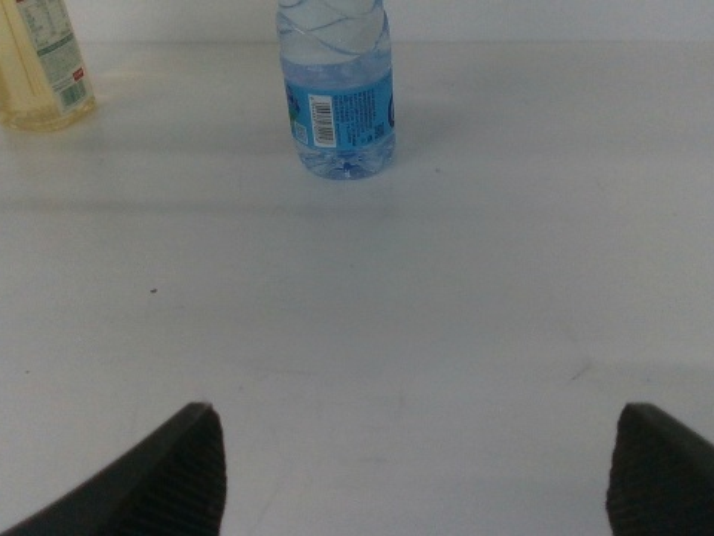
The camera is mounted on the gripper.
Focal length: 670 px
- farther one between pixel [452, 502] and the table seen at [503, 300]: the table seen at [503, 300]
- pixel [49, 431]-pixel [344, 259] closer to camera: pixel [49, 431]
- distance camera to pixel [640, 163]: 41.0 cm
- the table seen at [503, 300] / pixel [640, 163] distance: 15.6 cm
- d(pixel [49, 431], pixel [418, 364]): 15.6 cm
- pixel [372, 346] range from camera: 30.7 cm
